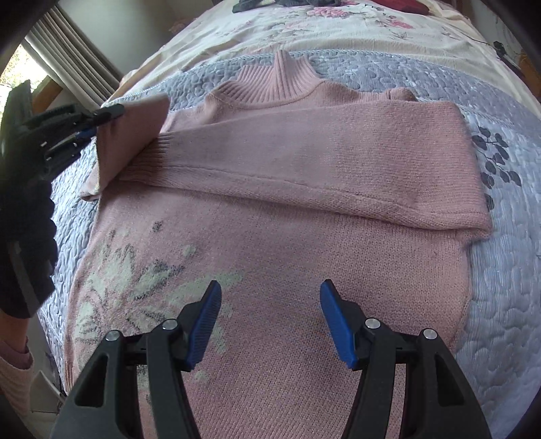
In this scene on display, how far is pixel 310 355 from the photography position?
0.117 meters

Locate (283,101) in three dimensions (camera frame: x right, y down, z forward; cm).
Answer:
(1.7, -17.0, 23.6)

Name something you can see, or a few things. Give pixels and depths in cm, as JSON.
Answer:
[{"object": "pink sweater", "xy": [304, 216], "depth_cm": 16.7}]

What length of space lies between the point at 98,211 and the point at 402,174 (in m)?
0.391

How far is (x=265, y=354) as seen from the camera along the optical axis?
12.5cm

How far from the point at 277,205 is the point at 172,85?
1.303 feet

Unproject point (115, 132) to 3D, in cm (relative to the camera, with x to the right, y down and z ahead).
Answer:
(-18.2, -11.5, 17.3)

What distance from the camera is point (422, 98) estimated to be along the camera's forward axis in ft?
0.573

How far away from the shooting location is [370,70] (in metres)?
0.220

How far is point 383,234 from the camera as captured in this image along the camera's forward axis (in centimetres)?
13.7

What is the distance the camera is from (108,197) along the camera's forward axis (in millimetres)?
246

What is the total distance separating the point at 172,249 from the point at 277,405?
164 mm

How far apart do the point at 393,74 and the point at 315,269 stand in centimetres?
30.6

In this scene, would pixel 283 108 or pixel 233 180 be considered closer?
pixel 233 180

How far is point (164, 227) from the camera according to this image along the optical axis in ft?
0.654

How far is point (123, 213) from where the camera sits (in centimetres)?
22.7

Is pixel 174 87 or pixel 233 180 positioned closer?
pixel 233 180
